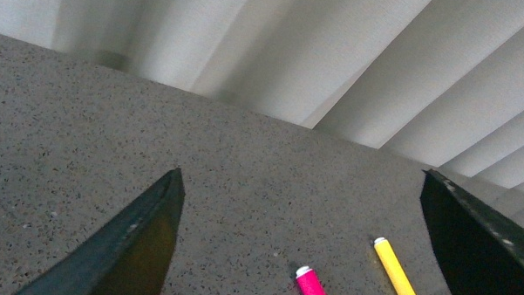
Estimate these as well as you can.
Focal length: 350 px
### The pink pen right of the gripper? True or false?
True.

### Robot self-check: advance 5 cm in gripper direction; still short of the pink pen? True or false?
True.

### If I want the jaws centered on the pink pen vertically in the wrist view, how far up or down do I go in centimeters? Just the number. Count up as positive.
-19.4

